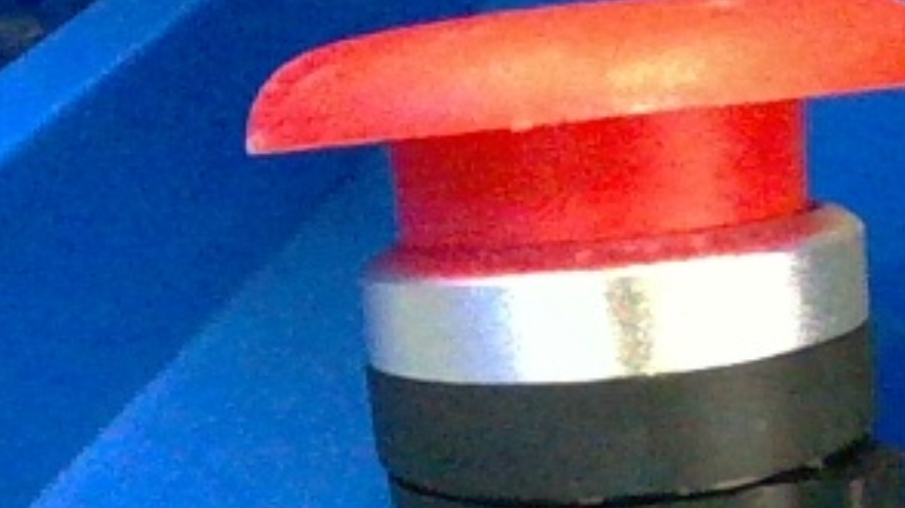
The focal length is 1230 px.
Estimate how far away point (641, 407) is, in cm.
6.7
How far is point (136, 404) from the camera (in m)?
0.42
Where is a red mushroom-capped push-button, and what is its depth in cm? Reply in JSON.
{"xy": [515, 127], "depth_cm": 6.3}
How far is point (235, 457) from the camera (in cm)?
41.8
